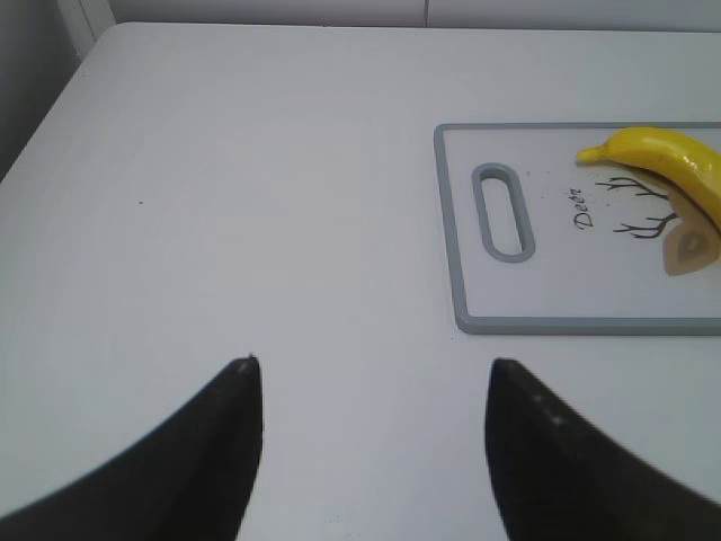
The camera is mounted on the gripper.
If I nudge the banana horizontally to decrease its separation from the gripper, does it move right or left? left
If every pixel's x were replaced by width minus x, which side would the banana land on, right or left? left
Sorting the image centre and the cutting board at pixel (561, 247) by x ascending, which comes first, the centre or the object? the centre
